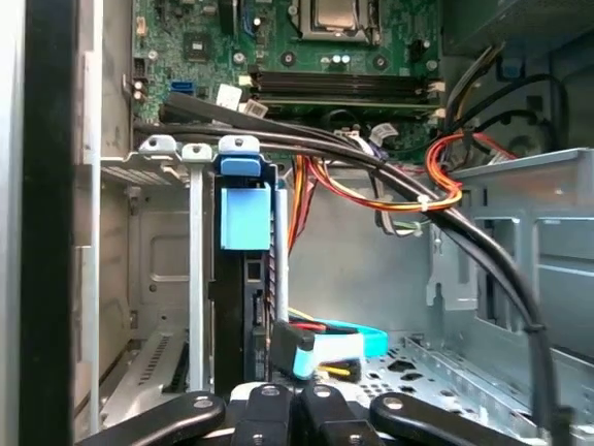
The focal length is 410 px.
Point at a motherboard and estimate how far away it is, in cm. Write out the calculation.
Position in the image: (318, 33)
Edges: (134, 38), (438, 38)
Apparent size = 438 − 134 = 304 px
Physical size ≈ 24.4 cm
Distance = focal length × physical size ÷ apparent size = 410 × 24.4 ÷ 304 = 32.9 cm
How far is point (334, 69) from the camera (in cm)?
32.2
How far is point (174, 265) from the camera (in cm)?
32.1
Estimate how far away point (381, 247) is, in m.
0.340
